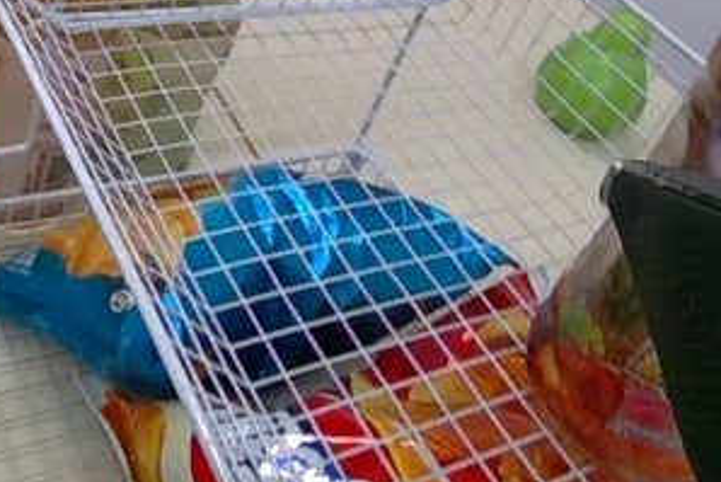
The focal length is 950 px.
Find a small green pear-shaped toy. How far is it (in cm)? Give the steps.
Position in the image: (591, 81)
Endpoints: (574, 37), (630, 121)
Span in the image = √((630 − 574)² + (121 − 37)²) = 101 px
Real span ≈ 6.2 cm
Distance from the camera = focal length × real span ÷ span in the image = 950 × 6.2 ÷ 101 = 58.3 cm
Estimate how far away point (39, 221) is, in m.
0.409
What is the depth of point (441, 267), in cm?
35.6
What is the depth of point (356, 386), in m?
0.325
